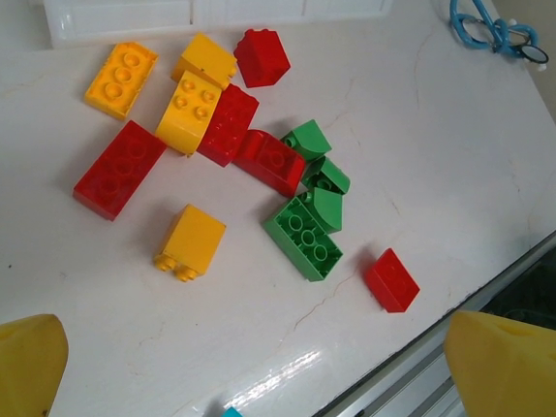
For someone facing the lens head-on, which arm, left or right, could reach the red lego @ x=105, y=189 without crossing their body?
right
Were the photo reflected across its vertical midline, where would the red lego @ x=105, y=189 end up, right or left?
right
Approaching the yellow lego @ x=113, y=92 to sweep it apart from the yellow brick @ x=203, y=58: come at it from the left or right, in camera terms?
right
If columns are counted from the image's left edge, is the yellow lego @ x=113, y=92's column number minus the yellow brick @ x=203, y=58's negative or positive?
negative
